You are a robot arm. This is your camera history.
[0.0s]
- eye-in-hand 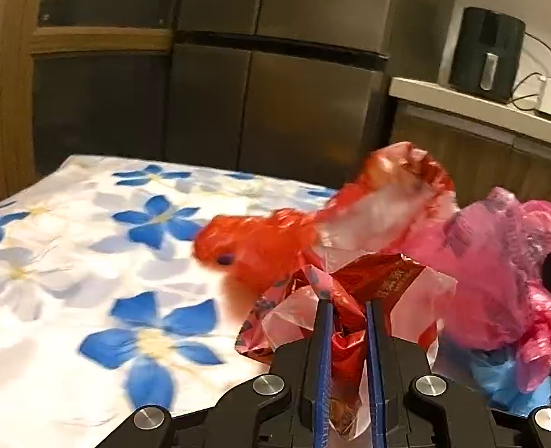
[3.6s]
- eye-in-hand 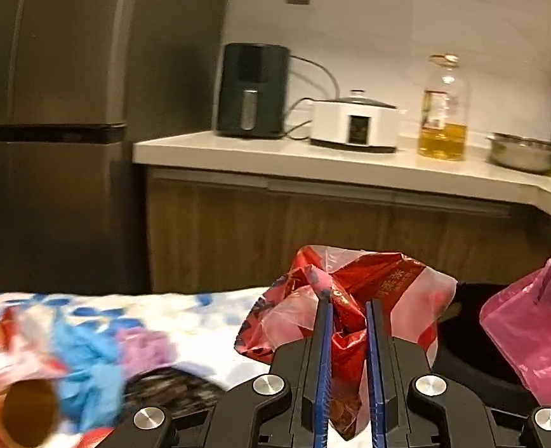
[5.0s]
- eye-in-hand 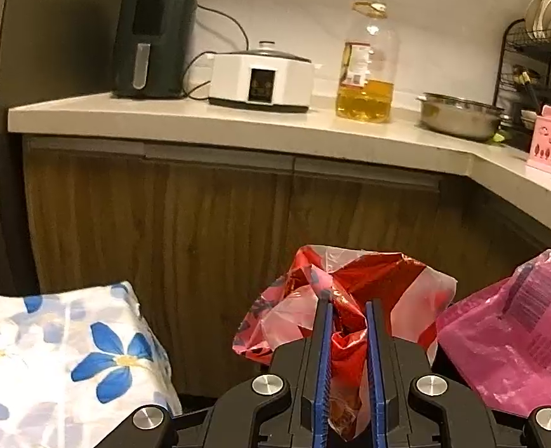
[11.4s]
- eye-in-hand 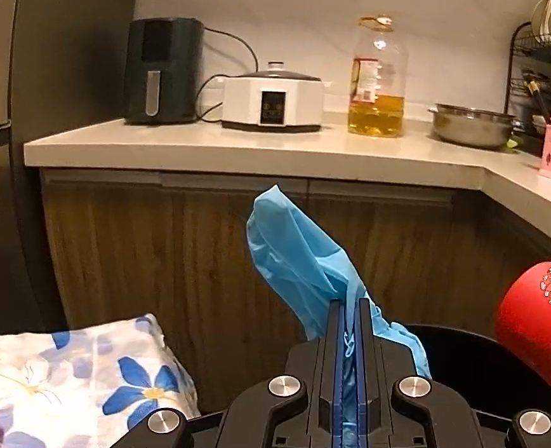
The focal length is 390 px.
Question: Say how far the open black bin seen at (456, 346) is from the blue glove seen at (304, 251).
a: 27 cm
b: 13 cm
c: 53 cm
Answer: a

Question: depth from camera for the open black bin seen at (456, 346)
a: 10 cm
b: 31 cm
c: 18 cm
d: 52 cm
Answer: b

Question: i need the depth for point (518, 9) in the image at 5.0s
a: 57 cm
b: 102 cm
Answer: b

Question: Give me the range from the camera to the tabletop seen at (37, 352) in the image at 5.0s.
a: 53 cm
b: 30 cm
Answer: b

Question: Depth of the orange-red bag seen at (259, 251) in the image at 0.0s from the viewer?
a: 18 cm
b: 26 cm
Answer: b

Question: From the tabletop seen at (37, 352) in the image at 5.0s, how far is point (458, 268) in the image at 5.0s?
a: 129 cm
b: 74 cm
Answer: b

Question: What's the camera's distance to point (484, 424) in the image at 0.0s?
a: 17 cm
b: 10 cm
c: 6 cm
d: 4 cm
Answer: c

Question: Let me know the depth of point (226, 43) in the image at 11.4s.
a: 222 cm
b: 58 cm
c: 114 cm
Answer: c

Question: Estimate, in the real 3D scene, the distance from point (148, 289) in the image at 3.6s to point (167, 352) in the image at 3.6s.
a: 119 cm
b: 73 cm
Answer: b

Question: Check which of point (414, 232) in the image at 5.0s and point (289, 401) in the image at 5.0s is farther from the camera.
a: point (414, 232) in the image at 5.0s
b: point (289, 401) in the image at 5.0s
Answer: a

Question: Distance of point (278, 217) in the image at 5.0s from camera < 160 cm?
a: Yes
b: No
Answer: a

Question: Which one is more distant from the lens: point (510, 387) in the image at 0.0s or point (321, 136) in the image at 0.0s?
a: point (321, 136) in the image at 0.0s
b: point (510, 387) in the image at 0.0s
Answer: a

